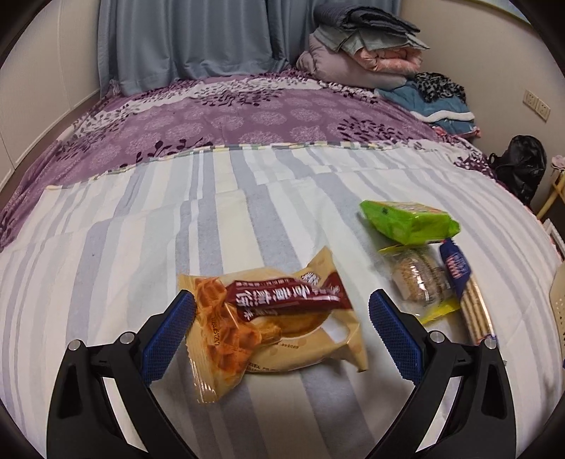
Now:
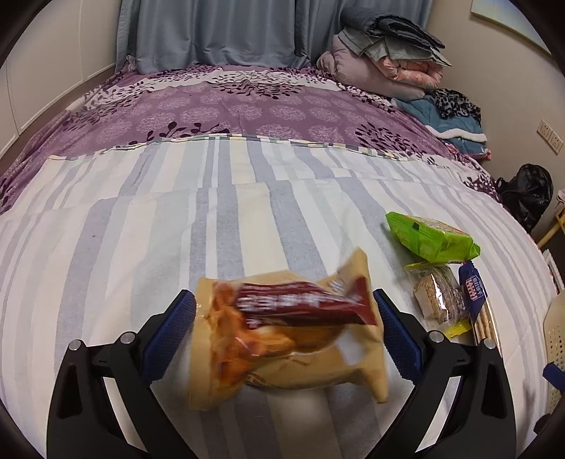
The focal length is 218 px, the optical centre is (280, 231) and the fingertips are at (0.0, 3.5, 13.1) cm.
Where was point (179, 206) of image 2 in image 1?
[165, 220]
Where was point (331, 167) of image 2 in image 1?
[311, 165]
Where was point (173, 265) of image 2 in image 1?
[161, 272]
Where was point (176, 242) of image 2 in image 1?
[163, 252]
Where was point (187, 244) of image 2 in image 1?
[173, 253]
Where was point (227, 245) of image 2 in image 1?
[208, 250]
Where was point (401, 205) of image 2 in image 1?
[379, 193]
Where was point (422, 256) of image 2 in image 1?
[396, 239]
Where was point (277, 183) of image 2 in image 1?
[255, 187]
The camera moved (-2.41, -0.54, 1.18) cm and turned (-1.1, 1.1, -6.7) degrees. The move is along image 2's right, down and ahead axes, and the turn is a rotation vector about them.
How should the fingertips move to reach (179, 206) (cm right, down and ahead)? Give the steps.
Match in image 1: (165, 220)
Lens distortion: too large to triangulate
Depth ≈ 18.1 cm
Right of the camera ≈ -9.1 cm
Down from the camera ≈ -2.3 cm
Offset = (right, down, depth) - fingertips = (-9.1, -2.3, 18.1) - (0.0, 3.5, 13.1) = (-9.1, -5.8, 5.0) cm
Between the fingers? no
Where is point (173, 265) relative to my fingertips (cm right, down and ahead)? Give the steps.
Match in image 1: (161, 272)
Lens distortion: too large to triangulate
Depth ≈ 13.8 cm
Right of the camera ≈ -7.5 cm
Down from the camera ≈ 2.4 cm
Offset = (right, down, depth) - fingertips = (-7.5, 2.4, 13.8) - (0.0, 3.5, 13.1) = (-7.5, -1.1, 0.7) cm
Between the fingers? no
